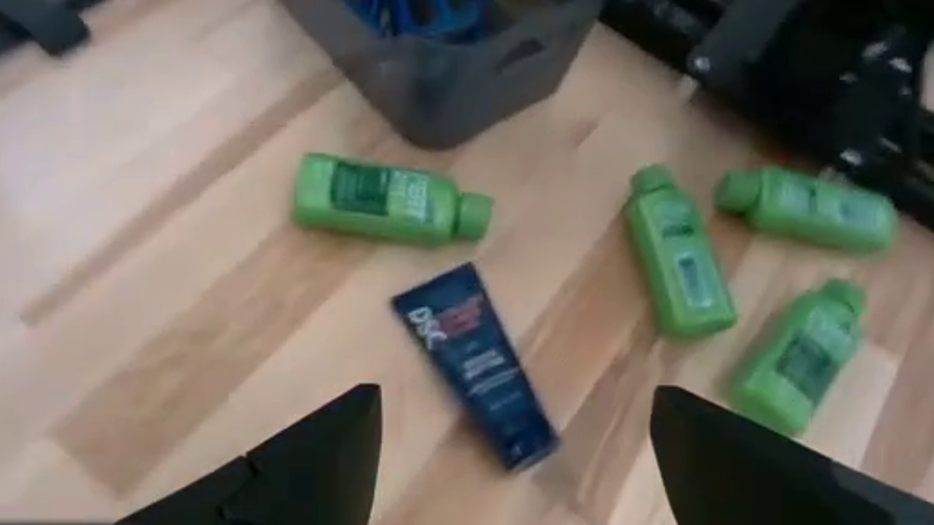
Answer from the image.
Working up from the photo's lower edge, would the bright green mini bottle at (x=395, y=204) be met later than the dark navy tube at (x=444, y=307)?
Yes
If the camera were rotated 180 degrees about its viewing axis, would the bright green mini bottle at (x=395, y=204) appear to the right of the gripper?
Yes
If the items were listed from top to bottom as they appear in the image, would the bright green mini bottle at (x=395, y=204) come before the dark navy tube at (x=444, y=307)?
Yes
